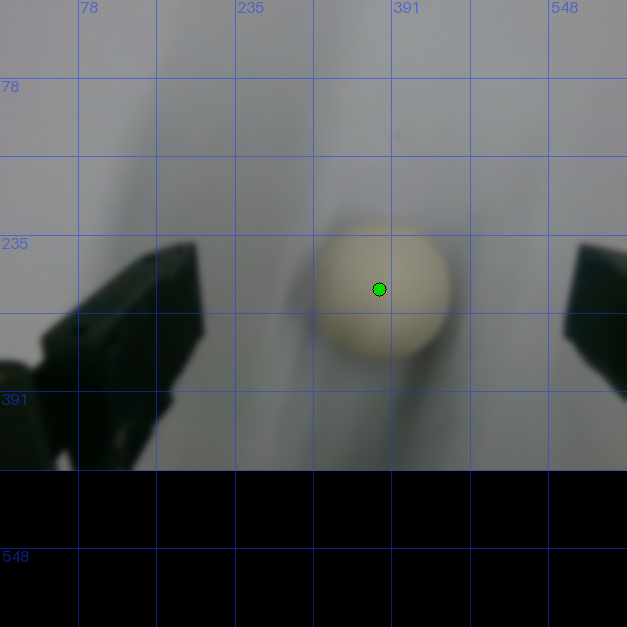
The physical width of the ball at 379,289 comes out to 37 millimetres.
